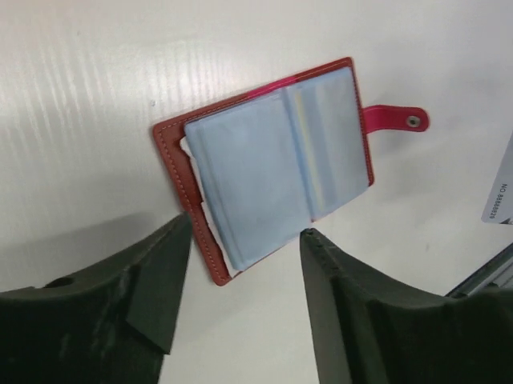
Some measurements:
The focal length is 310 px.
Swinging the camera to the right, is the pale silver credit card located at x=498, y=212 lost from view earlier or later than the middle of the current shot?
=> Later
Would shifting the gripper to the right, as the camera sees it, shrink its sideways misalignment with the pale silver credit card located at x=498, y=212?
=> Yes
